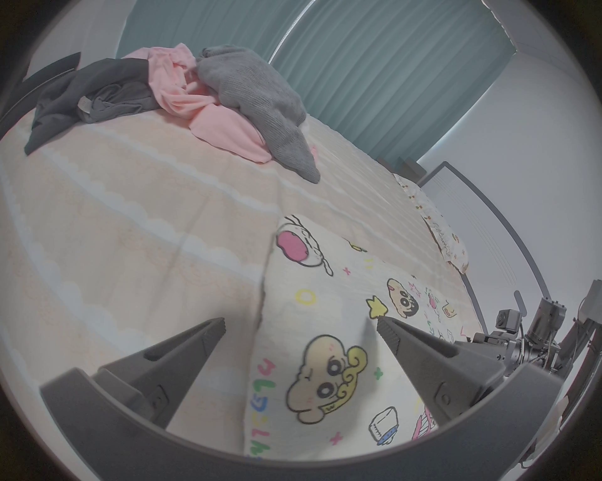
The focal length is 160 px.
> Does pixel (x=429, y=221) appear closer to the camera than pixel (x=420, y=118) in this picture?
yep
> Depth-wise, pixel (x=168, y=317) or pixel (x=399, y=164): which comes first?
pixel (x=168, y=317)
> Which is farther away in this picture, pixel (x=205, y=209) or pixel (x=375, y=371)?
pixel (x=205, y=209)
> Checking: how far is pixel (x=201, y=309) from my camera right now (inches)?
3.5 inches
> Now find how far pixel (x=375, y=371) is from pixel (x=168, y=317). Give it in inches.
5.0 inches
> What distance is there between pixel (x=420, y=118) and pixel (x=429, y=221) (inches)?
46.3 inches
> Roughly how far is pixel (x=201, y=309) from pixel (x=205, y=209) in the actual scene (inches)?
3.4 inches
